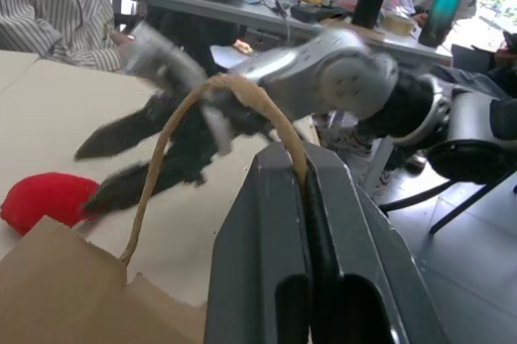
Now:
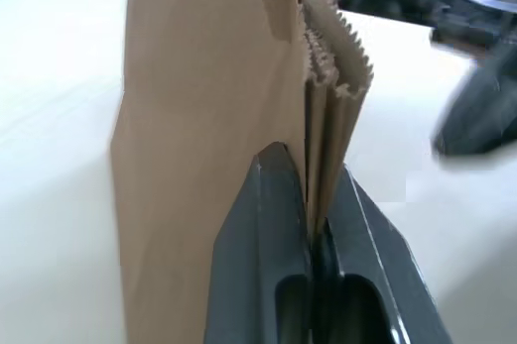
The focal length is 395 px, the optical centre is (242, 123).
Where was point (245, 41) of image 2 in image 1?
out of view
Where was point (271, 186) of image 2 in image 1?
on the gripper
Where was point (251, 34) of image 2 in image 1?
out of view
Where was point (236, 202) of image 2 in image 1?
on the gripper
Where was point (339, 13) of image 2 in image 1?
moved
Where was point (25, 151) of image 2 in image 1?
out of view
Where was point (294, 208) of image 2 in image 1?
on the gripper
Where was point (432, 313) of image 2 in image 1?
on the gripper
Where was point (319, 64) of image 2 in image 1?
moved
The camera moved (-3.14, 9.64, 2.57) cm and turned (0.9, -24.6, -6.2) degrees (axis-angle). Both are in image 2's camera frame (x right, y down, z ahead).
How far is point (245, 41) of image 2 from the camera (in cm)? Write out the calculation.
Match in image 1: out of view, so can't triangulate
Depth ≈ 10.9 cm
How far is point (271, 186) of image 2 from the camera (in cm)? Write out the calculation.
Match in image 1: it moves with the camera, so can't triangulate
Depth ≈ 7.0 cm
